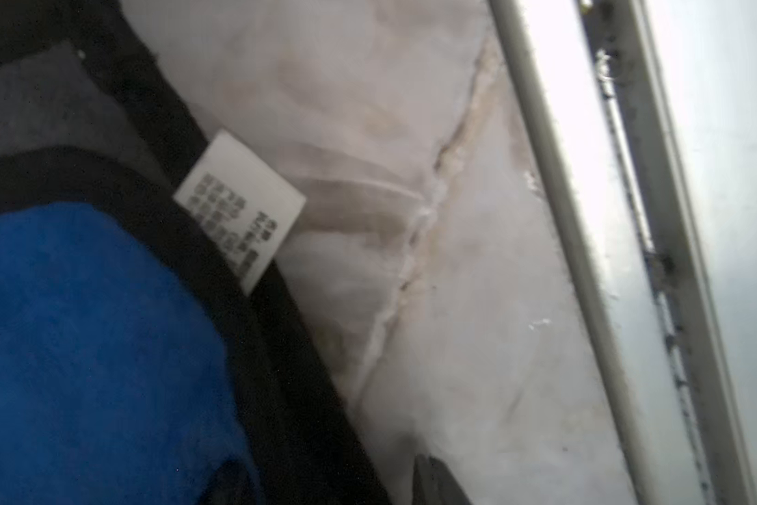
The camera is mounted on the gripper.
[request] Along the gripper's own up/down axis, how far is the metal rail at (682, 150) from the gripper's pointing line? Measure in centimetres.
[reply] up by 6.2cm
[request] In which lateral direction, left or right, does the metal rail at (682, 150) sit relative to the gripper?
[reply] right
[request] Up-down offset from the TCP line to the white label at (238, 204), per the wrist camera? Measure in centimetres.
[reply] up by 5.0cm
